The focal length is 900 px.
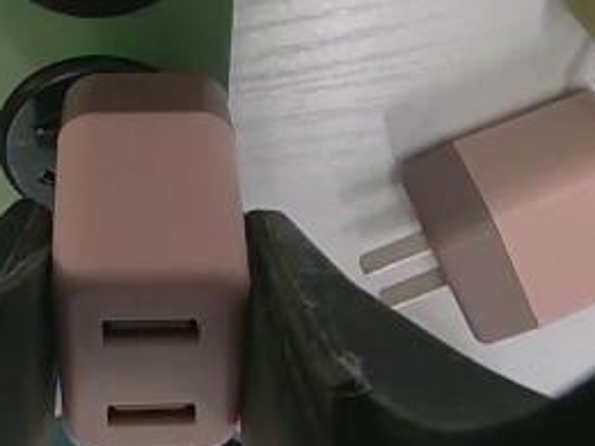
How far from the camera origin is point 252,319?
0.093 metres

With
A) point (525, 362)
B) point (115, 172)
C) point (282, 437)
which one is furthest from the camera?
point (525, 362)

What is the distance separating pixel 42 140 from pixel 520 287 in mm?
105

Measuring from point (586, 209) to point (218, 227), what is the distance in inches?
3.87

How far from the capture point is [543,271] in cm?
19.7

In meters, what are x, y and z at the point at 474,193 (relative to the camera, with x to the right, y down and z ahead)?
(0.035, -0.007, 0.190)

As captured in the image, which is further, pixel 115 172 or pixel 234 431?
pixel 115 172

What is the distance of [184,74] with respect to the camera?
0.472 feet

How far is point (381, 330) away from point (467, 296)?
0.378 ft

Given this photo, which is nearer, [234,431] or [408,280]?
[234,431]

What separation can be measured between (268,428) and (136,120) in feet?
0.340

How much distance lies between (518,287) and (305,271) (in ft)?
0.330

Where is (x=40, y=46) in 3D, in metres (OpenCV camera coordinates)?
(-0.042, -0.029, 0.143)

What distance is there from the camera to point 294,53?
0.601ft

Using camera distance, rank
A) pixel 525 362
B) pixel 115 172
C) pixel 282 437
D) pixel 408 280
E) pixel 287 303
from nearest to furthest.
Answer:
pixel 282 437 → pixel 287 303 → pixel 115 172 → pixel 408 280 → pixel 525 362

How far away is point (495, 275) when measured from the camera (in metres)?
0.197

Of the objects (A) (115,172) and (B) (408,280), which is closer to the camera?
(A) (115,172)

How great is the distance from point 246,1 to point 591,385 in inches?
5.77

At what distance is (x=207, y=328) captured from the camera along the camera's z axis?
90 mm

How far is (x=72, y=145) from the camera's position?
12.8 centimetres

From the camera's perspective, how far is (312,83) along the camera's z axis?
18.9cm

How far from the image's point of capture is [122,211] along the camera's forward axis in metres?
0.118

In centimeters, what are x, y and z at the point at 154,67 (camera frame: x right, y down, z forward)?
(-2.4, -2.6, 14.8)
